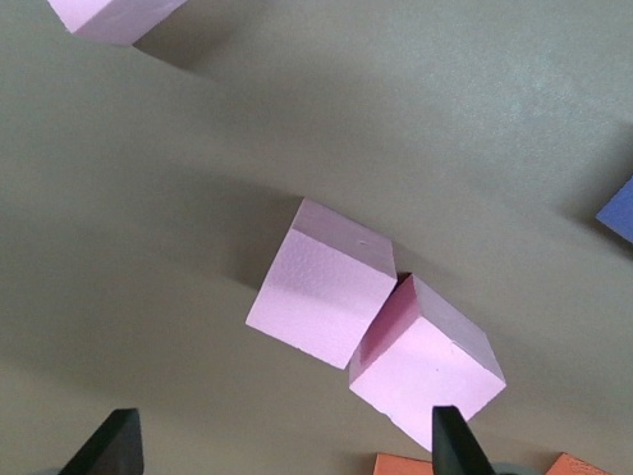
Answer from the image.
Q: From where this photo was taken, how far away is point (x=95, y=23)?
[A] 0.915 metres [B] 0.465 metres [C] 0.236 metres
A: C
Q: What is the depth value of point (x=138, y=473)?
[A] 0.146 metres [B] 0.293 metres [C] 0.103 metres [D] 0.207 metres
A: A
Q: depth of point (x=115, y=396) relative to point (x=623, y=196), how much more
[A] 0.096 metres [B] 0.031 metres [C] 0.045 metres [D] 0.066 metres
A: A
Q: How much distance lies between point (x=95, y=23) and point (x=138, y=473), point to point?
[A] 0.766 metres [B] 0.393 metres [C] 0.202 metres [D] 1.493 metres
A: C
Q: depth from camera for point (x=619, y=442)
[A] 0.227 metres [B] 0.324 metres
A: B
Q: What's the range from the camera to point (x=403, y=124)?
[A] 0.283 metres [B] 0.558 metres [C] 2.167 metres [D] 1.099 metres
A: A
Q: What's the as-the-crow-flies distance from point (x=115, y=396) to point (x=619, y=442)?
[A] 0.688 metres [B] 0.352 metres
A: B
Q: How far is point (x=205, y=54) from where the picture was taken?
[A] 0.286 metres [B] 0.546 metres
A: A
